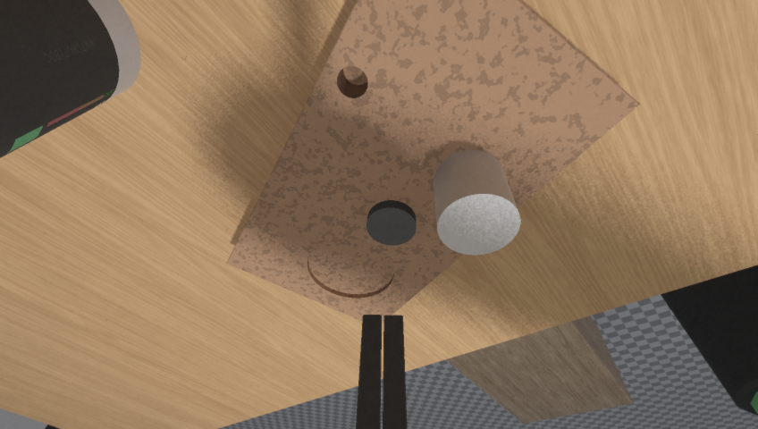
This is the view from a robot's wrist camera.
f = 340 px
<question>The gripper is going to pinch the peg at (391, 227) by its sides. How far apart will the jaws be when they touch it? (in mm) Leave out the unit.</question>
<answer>26</answer>
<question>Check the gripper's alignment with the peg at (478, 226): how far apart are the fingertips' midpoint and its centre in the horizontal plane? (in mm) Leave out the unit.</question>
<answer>42</answer>
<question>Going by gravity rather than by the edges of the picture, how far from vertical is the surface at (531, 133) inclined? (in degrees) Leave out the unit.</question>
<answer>90</answer>
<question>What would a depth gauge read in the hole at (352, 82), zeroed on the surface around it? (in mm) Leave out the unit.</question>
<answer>16</answer>
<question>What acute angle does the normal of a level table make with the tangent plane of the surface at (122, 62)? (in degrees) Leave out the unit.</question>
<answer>1</answer>
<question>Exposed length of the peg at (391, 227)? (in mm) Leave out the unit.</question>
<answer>6</answer>
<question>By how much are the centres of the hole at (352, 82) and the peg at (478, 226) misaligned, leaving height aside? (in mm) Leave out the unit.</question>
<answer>68</answer>
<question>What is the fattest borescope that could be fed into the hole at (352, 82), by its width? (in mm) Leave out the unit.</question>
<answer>13</answer>
